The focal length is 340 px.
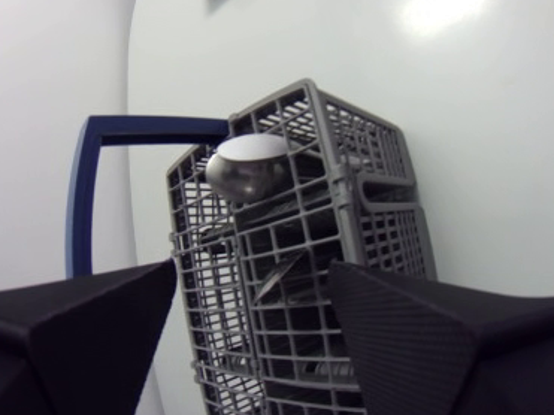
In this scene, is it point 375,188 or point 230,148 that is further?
point 375,188

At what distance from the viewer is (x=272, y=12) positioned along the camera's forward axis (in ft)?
1.10

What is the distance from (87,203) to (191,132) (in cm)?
7.4

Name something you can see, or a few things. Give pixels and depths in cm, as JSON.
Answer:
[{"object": "blue handle", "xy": [91, 136], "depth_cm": 13.8}, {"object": "basket", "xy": [386, 223], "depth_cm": 18.3}]

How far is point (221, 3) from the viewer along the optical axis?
39.8 centimetres

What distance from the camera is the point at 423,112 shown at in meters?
0.23

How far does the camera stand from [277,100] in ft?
0.56

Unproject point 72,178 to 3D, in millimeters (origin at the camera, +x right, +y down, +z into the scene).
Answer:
(-93, -12, 134)

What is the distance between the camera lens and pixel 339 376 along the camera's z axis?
0.15m

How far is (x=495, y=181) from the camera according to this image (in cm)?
19.7

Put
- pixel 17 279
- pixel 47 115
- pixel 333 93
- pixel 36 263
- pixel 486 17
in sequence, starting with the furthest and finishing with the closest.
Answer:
1. pixel 47 115
2. pixel 36 263
3. pixel 17 279
4. pixel 333 93
5. pixel 486 17

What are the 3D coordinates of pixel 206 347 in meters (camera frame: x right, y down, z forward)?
(-0.047, 0.099, 0.220)

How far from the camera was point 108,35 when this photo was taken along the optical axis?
0.62 meters

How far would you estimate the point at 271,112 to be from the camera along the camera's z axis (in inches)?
7.14

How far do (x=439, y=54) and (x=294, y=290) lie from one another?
20.0 cm

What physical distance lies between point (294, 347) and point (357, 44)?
0.24 m

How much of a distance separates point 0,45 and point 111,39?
0.26 metres

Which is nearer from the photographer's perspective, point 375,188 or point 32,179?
point 375,188
